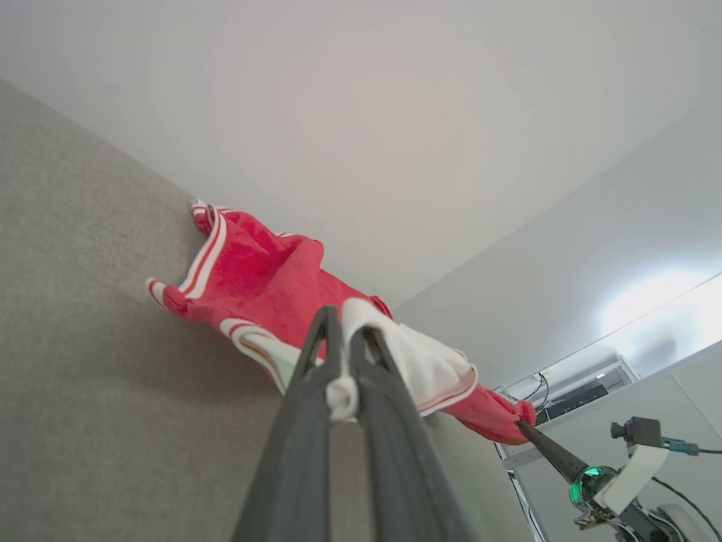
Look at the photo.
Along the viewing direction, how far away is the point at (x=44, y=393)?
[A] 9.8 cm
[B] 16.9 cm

[B] 16.9 cm

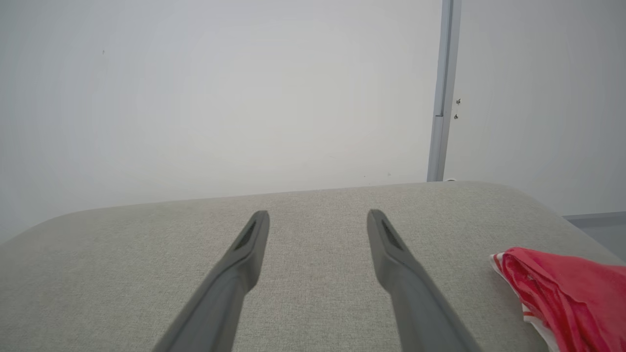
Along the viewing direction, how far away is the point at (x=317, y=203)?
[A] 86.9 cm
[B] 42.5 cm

[B] 42.5 cm

